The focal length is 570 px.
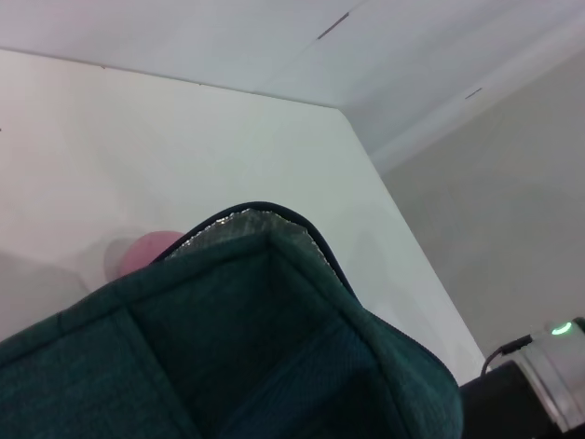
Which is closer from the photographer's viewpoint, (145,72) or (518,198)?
(145,72)

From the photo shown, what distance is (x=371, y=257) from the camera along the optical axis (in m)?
0.72

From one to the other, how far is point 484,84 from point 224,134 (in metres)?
0.67

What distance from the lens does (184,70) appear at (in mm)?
543

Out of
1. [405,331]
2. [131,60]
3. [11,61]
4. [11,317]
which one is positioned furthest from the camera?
[405,331]

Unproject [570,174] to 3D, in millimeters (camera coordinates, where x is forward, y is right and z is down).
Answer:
(1216, 586, -94)

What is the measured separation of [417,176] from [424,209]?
0.08m

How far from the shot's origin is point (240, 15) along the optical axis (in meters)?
0.49

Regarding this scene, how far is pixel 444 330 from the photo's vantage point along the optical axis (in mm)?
792

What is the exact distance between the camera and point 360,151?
904mm

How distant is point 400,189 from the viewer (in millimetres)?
1357

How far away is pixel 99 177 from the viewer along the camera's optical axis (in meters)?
0.41

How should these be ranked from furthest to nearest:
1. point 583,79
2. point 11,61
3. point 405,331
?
point 583,79, point 405,331, point 11,61

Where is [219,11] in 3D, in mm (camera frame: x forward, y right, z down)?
(470, -60, -171)

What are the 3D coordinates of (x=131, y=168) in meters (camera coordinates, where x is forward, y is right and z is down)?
(0.438, -0.124, -0.040)

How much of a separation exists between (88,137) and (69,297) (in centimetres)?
13.6

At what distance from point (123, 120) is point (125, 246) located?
123 millimetres

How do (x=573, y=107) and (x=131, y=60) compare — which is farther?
(x=573, y=107)

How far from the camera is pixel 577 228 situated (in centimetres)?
123.9

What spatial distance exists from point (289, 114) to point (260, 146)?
0.13m

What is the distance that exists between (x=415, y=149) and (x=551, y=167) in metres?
0.28

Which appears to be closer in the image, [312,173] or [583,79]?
[312,173]

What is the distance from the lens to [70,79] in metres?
0.43
